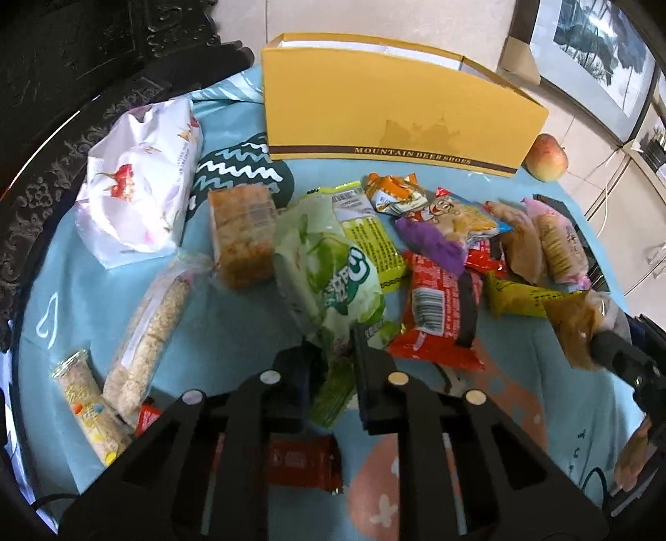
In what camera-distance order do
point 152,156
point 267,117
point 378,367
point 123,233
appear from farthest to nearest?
point 267,117, point 152,156, point 123,233, point 378,367

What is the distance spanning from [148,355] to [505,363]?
0.239 meters

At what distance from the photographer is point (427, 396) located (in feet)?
0.213

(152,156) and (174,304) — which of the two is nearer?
(174,304)

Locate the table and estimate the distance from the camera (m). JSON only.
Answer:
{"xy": [232, 315], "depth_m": 0.156}

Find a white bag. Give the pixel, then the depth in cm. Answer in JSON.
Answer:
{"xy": [137, 187], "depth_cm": 15.3}

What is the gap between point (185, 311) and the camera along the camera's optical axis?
0.152 metres

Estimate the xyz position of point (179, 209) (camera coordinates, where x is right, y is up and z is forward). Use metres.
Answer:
(-0.123, 0.045, 0.176)

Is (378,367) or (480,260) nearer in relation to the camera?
(378,367)

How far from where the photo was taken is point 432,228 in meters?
0.171

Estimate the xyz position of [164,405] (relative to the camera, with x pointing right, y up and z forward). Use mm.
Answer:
(-105, -88, 117)

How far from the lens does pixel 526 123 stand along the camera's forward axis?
0.662 feet

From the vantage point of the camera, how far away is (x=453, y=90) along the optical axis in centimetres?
18.1

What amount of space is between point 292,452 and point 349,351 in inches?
2.75

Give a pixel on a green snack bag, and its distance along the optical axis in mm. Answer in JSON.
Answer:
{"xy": [333, 274], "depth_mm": 94}

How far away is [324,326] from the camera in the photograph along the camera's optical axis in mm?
88

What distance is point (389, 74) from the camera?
0.173 m

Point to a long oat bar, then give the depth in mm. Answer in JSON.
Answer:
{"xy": [149, 333], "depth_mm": 122}

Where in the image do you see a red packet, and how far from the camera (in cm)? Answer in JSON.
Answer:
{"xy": [440, 312], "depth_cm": 14.0}

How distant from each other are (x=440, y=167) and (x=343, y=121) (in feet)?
0.422

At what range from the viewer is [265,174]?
9.27 inches

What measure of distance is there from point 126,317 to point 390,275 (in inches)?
7.82
